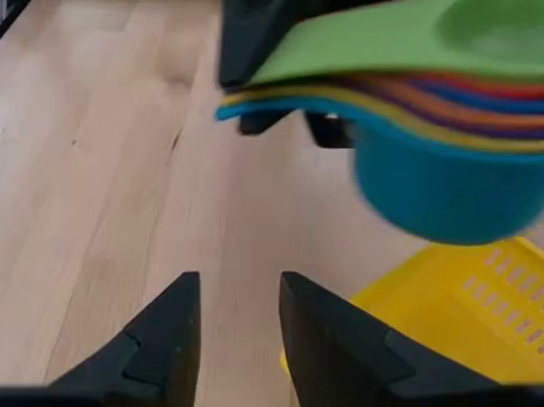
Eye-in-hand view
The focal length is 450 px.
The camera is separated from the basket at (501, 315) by 0.274 m.
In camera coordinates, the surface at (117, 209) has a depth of 0.313 m.
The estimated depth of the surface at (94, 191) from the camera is 0.323 m.
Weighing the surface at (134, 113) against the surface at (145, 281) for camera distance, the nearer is the surface at (145, 281).
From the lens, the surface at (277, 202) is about 0.330 m away.
